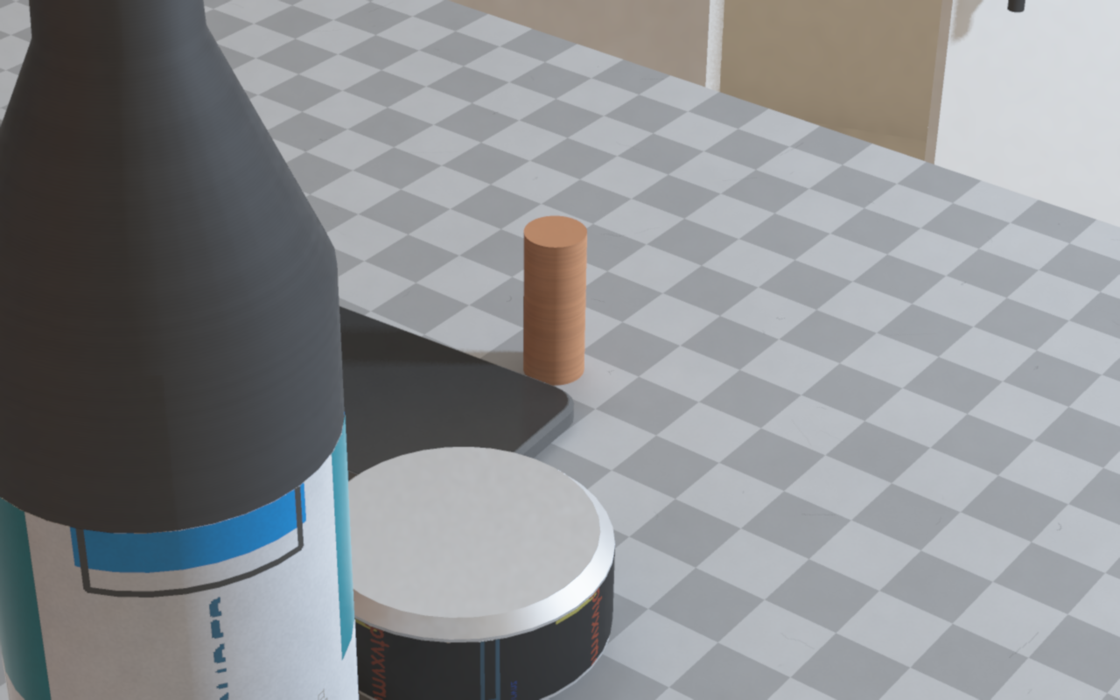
So is the cylinder near (554, 299) further from the camera than 120 centimeters, would you say? Answer: no
Would the can near (477, 577) be more than 120 centimeters from the camera in this shot? Answer: no
I want to know how far pixel (1090, 528) is from the camera. Use cm. Answer: about 69.4 centimeters
So which is further, pixel (303, 576) or pixel (562, 648)? Answer: pixel (562, 648)
